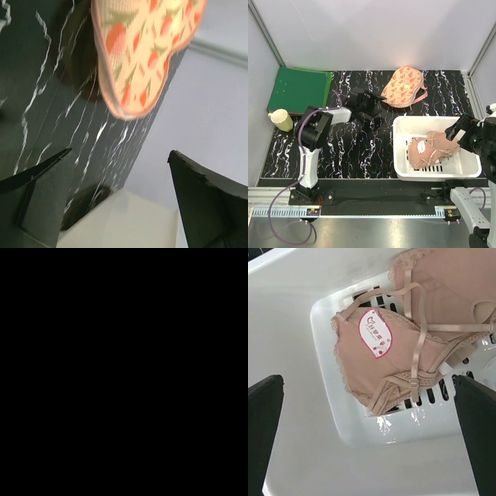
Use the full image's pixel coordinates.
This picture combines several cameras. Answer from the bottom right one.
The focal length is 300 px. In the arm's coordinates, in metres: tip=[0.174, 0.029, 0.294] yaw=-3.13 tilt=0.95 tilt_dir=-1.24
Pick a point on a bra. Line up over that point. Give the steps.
Bra: at (429, 328)
Where the gripper would land: (447, 361)
Error right in the picture: about -0.018 m
Error up in the picture: about 0.038 m
Picture right, in the arm's axes = (cos(yaw), sin(yaw)) = (cos(-3.13), sin(-3.13)) = (-1.000, -0.012)
Picture up, in the arm's axes = (-sin(yaw), cos(yaw)) = (0.012, -1.000)
Move = error right * picture right + error up * picture up = -0.018 * (-1.000, -0.012) + 0.038 * (0.012, -1.000) = (0.018, -0.038) m
Goal = tip + move = (0.174, 0.029) + (0.018, -0.038) = (0.192, -0.009) m
Length of the move = sqrt(0.018^2 + (-0.038)^2) = 0.042 m
Lined up to begin with (within 0.02 m)? 0.042 >= 0.02, so no
